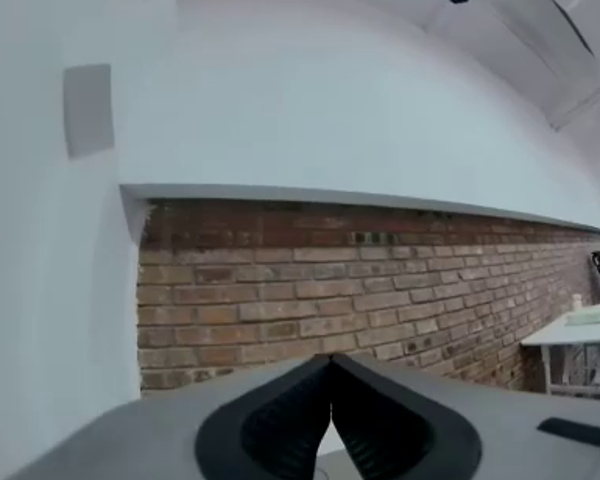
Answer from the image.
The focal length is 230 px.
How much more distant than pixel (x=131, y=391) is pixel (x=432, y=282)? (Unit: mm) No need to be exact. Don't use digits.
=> Three hundred fifty-five millimetres
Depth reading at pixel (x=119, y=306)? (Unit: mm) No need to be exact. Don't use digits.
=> Five hundred thirty-two millimetres
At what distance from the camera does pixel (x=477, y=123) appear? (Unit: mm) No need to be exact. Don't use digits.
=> One thousand seventy-eight millimetres
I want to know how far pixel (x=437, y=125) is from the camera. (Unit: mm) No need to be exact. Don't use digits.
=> Nine hundred thirty-five millimetres
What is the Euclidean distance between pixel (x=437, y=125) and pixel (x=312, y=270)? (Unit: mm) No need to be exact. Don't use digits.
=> Nine hundred two millimetres
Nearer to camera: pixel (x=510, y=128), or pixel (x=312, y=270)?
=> Pixel (x=312, y=270)
